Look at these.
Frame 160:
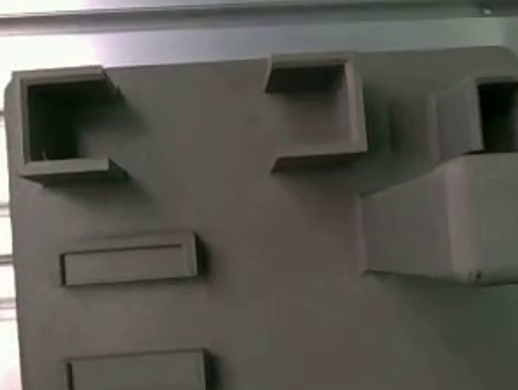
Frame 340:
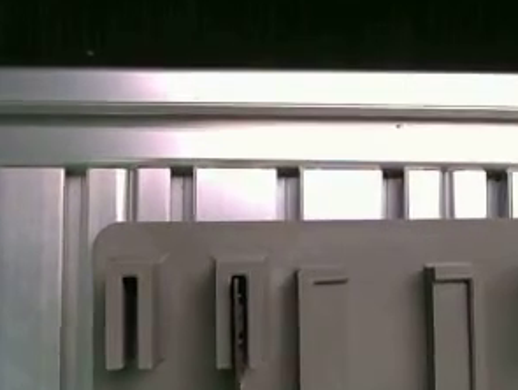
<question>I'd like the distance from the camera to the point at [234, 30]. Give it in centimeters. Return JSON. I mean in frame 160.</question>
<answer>{"estimate_cm": 29.7}</answer>
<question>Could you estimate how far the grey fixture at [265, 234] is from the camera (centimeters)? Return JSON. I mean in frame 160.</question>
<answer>{"estimate_cm": 28.5}</answer>
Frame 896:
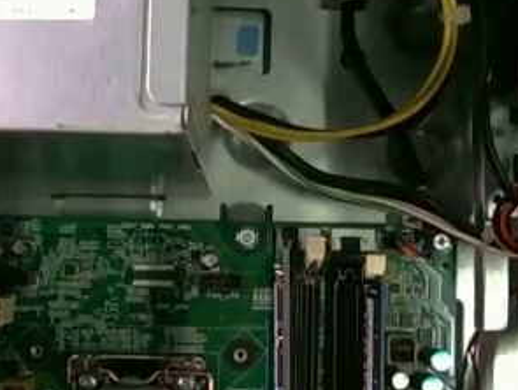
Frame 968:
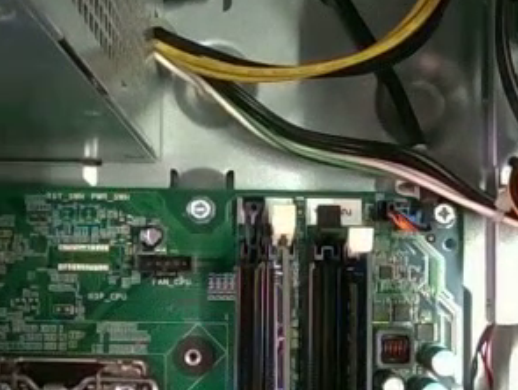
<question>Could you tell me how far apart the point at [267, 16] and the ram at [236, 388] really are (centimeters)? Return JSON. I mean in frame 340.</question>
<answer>{"estimate_cm": 90.2}</answer>
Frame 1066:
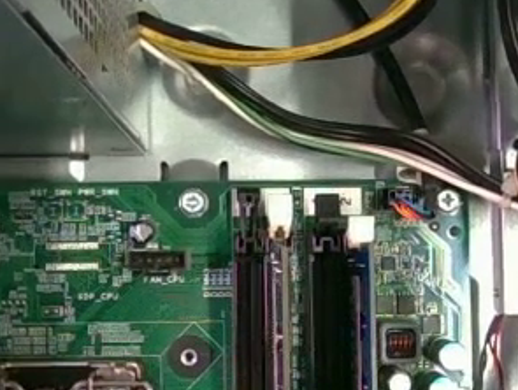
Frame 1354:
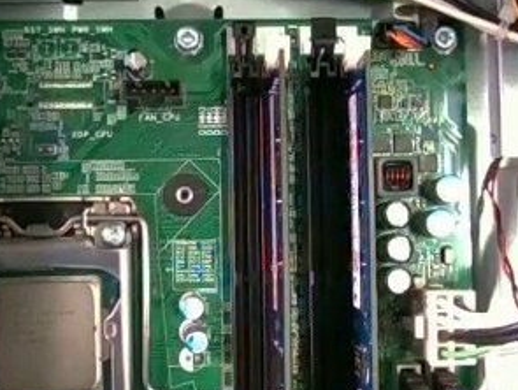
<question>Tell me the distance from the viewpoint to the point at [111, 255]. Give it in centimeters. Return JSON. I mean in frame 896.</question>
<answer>{"estimate_cm": 25.8}</answer>
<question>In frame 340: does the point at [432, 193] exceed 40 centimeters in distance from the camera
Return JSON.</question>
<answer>{"estimate": false}</answer>
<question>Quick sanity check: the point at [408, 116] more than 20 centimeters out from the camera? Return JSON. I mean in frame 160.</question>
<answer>{"estimate": true}</answer>
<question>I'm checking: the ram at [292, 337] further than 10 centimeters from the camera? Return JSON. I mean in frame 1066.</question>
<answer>{"estimate": true}</answer>
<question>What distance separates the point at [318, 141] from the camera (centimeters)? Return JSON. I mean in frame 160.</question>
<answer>{"estimate_cm": 28.8}</answer>
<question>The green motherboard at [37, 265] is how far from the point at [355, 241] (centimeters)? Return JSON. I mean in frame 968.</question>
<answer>{"estimate_cm": 9.4}</answer>
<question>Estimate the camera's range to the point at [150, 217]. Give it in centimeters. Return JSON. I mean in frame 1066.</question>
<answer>{"estimate_cm": 19.8}</answer>
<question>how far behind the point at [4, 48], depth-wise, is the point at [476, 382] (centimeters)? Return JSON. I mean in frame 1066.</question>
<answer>{"estimate_cm": 11.0}</answer>
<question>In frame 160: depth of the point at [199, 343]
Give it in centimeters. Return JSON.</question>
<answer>{"estimate_cm": 28.1}</answer>
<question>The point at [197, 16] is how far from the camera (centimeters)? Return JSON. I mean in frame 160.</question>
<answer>{"estimate_cm": 29.8}</answer>
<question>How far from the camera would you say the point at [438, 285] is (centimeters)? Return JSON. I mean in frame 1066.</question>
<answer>{"estimate_cm": 20.0}</answer>
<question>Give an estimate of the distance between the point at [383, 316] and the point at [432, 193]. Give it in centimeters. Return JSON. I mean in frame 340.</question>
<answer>{"estimate_cm": 5.0}</answer>
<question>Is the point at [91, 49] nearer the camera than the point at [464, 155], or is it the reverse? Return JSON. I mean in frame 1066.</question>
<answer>{"estimate": "point at [91, 49]"}</answer>
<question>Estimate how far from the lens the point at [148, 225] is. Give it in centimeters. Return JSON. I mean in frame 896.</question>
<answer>{"estimate_cm": 26.0}</answer>
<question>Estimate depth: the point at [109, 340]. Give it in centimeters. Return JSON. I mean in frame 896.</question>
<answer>{"estimate_cm": 25.5}</answer>
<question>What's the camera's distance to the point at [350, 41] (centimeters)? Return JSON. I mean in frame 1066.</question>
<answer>{"estimate_cm": 16.5}</answer>
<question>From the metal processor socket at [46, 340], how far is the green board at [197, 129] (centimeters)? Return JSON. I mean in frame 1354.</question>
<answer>{"estimate_cm": 7.1}</answer>
